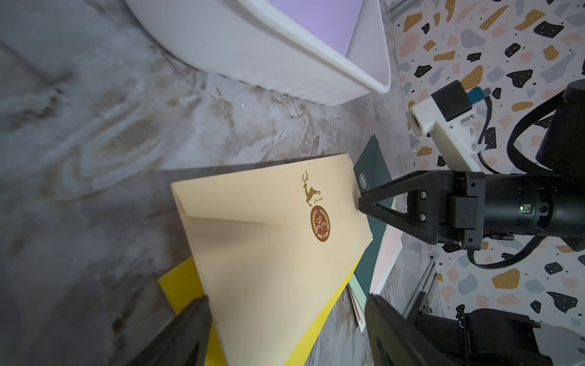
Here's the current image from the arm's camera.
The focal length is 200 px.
The yellow envelope at 180,281 appears at a camera distance of 10.1 centimeters.
Relative to the camera, the cream envelope at 269,250 sits at a depth of 13.4 centimeters.
The spot at pixel 423,111 has a depth from the camera of 20.3 centimeters.
Of the spot at pixel 165,236 and the spot at pixel 339,251, the camera is closer to the spot at pixel 165,236.
Looking through the camera, the spot at pixel 262,249 is about 13.0 centimeters away.
Between the spot at pixel 336,185 and the spot at pixel 113,192, the object deeper in the scene is the spot at pixel 336,185.
Measured from the camera, the spot at pixel 70,221 is 7.7 centimeters away.
